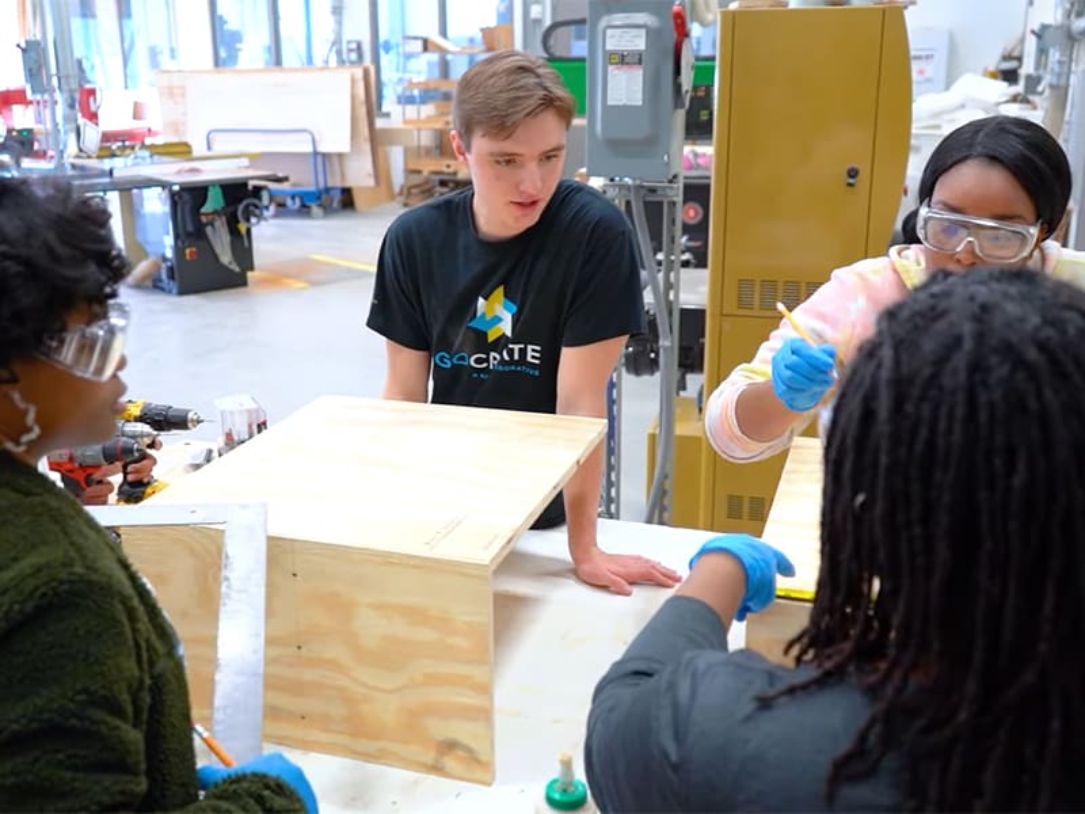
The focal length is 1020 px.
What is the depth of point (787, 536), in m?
1.199
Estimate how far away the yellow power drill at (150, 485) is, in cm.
166.8
